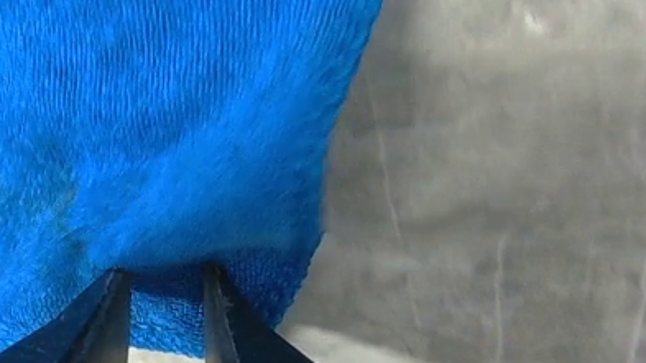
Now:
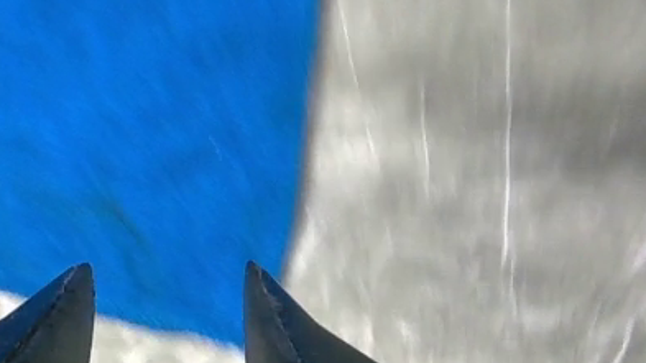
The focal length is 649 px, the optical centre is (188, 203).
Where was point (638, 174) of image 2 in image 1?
out of view
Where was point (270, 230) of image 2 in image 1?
out of view
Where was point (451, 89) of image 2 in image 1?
[548, 255]
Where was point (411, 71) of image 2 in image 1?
[486, 222]
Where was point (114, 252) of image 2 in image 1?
out of view
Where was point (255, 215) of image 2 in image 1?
out of view
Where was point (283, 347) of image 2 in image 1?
on the gripper
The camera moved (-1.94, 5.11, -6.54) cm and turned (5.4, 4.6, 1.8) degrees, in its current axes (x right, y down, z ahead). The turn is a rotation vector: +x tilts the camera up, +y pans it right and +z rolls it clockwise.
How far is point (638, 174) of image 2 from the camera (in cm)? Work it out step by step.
Match in image 1: out of view, so can't triangulate
Estimated depth: about 17.7 cm
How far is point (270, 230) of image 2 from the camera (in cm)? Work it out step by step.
Match in image 1: out of view, so can't triangulate
Estimated depth: about 22.3 cm
